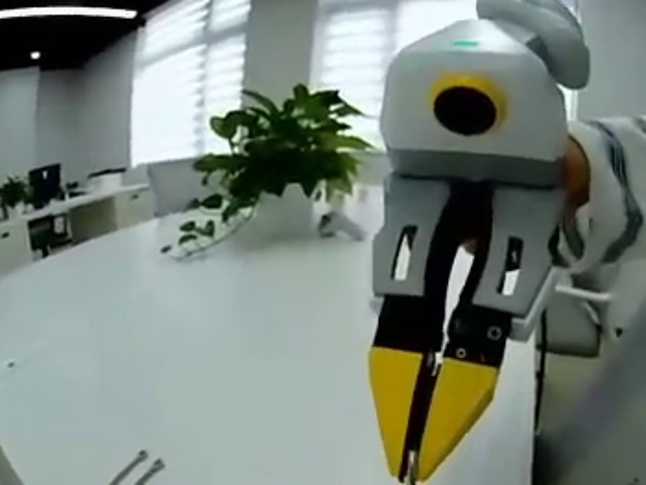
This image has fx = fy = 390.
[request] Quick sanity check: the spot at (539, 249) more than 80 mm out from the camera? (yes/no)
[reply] yes
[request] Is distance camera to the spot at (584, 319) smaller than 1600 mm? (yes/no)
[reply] yes
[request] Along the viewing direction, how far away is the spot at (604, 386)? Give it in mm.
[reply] Maybe 210 mm.
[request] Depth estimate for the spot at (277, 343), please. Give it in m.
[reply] The camera is 0.425 m from the spot at (277, 343).
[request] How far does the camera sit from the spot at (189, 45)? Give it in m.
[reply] Maybe 3.311 m.
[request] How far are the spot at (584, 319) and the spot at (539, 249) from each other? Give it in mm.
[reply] Just about 1239 mm.
